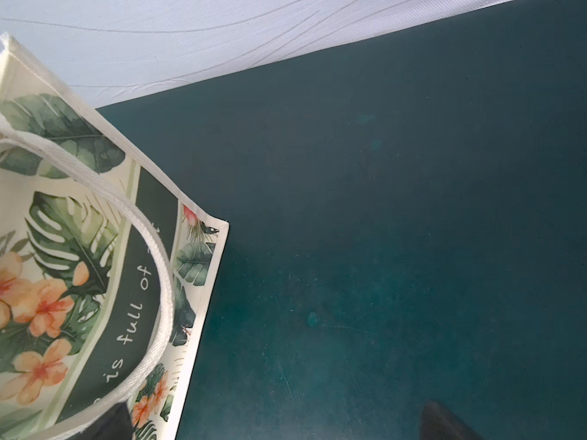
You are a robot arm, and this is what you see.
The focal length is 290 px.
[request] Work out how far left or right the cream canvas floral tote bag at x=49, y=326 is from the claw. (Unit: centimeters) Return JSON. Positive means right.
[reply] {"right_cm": -14.7}
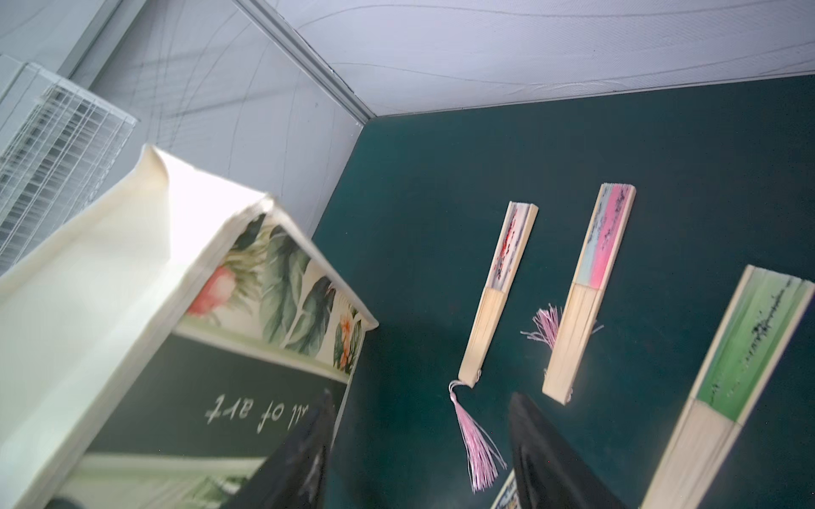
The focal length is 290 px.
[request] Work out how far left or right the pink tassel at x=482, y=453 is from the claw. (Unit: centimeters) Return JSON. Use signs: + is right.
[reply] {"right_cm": 7.3}
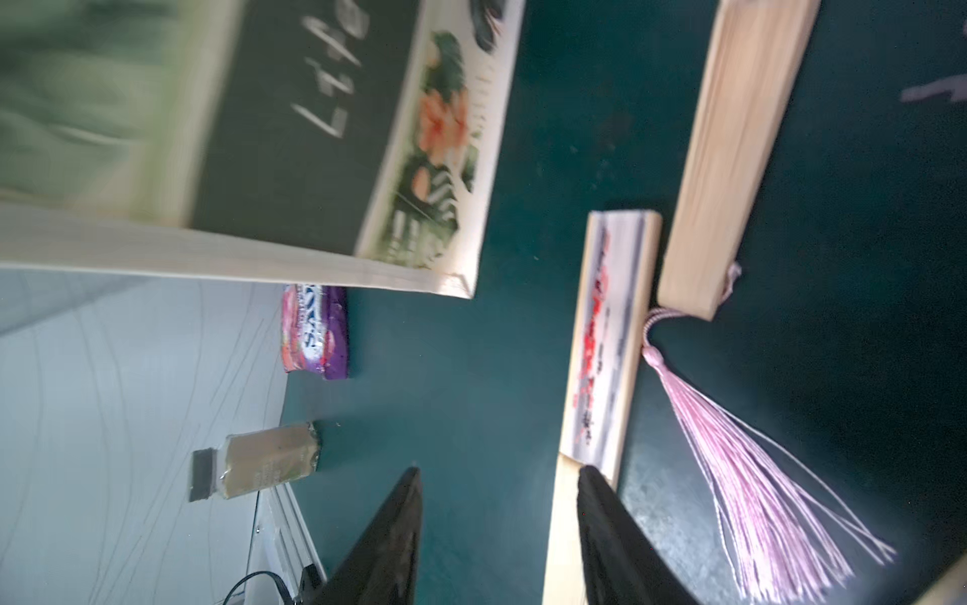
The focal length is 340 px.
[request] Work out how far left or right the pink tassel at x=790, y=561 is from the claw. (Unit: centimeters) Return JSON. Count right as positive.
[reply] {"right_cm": 9.8}
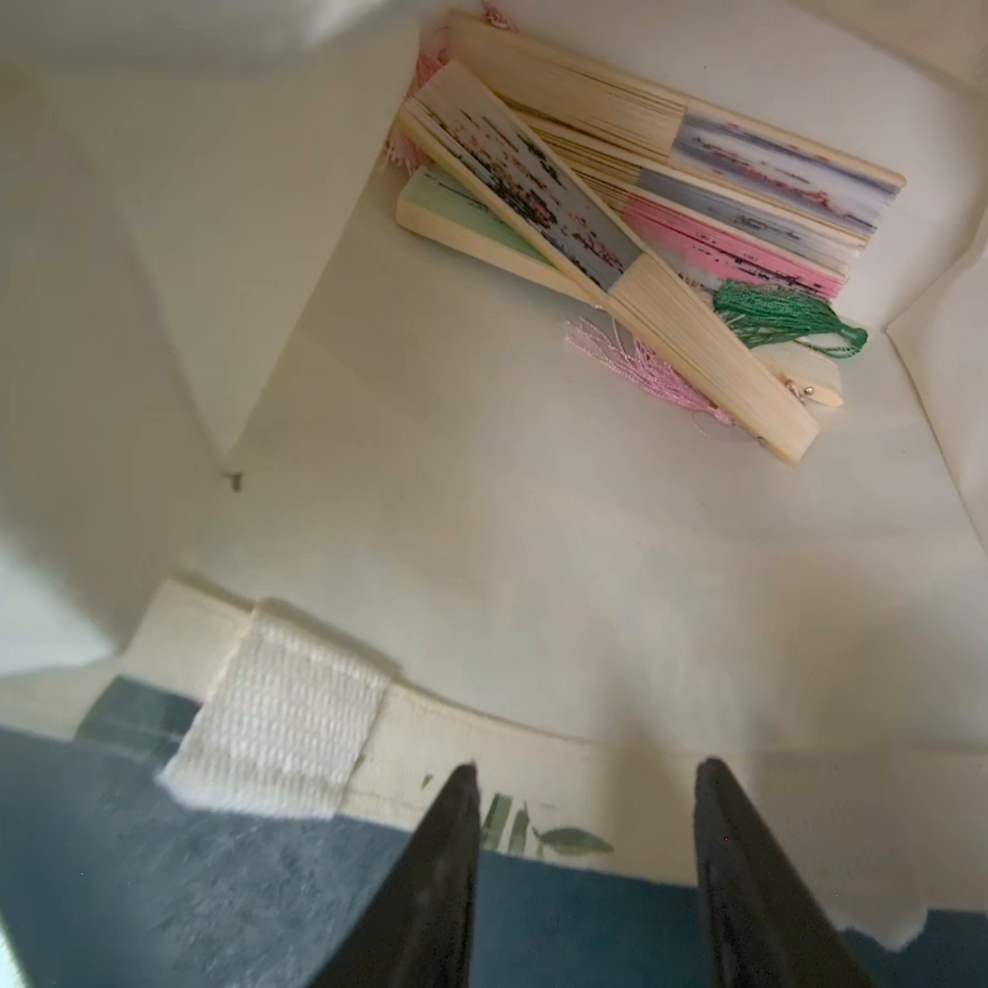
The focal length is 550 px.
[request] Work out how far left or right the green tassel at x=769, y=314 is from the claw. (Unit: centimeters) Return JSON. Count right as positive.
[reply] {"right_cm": 9.4}
